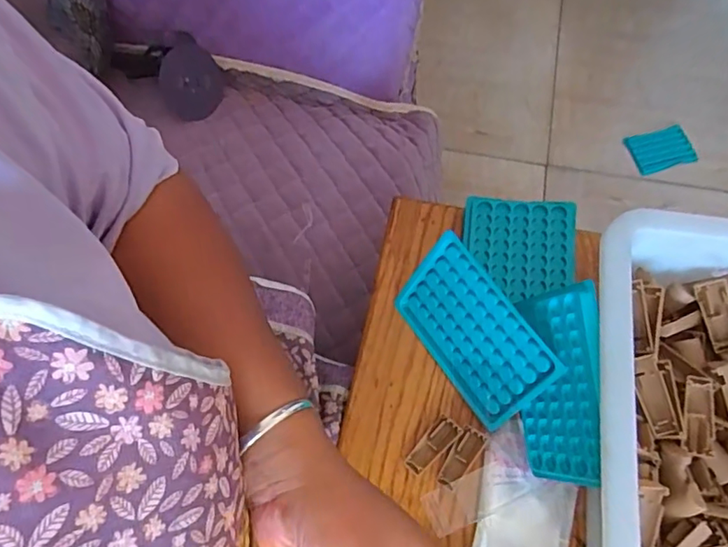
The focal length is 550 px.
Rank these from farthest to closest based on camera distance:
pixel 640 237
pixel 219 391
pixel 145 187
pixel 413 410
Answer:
pixel 413 410
pixel 640 237
pixel 145 187
pixel 219 391

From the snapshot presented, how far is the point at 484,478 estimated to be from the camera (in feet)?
1.359

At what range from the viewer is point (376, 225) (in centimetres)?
61.5

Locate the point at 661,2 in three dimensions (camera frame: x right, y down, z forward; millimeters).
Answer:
(689, -625, 1268)

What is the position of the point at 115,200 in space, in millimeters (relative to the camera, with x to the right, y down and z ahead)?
(-130, -38, 288)

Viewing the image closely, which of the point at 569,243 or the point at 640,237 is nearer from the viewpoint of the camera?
the point at 640,237

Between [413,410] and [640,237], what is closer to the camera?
[640,237]

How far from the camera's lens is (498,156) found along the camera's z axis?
1156 mm

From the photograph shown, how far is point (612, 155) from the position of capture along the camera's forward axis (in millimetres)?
1127

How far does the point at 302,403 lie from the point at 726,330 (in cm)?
29.9

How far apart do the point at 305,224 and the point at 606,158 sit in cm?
79.2

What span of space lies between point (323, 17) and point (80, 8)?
0.263 meters

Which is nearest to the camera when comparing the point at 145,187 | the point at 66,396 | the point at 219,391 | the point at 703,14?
the point at 66,396

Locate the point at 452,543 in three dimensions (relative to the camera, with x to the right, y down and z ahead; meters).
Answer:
(0.065, 0.199, 0.405)

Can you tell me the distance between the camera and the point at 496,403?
425 mm

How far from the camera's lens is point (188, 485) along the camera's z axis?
0.698 ft

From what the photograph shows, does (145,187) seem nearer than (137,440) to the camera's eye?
No

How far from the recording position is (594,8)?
4.176 ft

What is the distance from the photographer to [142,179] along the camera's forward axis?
1.057ft

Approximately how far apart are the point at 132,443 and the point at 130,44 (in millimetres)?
633

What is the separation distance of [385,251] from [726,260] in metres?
0.260

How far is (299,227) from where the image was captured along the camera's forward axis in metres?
0.605

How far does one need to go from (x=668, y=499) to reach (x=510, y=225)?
235 millimetres
